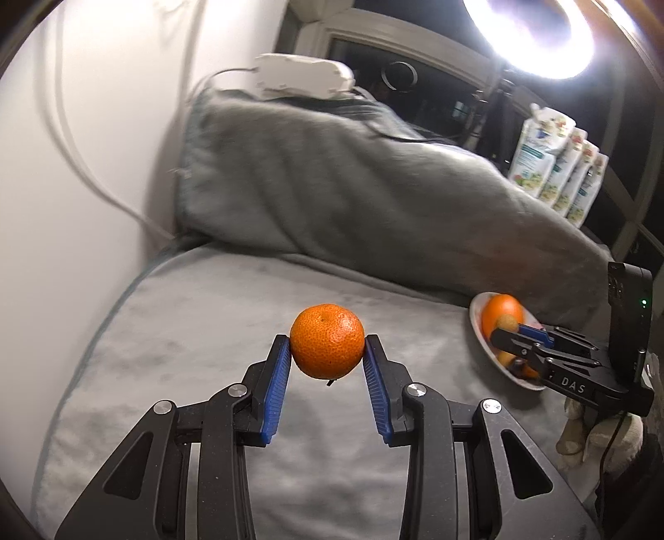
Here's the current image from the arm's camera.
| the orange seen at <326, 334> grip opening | 0.03 m. |
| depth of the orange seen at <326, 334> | 0.11 m. |
